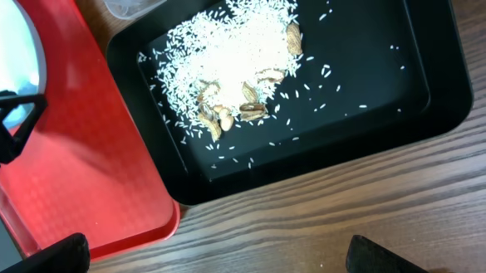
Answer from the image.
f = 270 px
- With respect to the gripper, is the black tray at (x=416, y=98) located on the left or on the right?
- Right.
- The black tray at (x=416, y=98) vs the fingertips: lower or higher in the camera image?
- Higher.
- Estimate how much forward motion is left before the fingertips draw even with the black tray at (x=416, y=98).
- About 16.1cm.
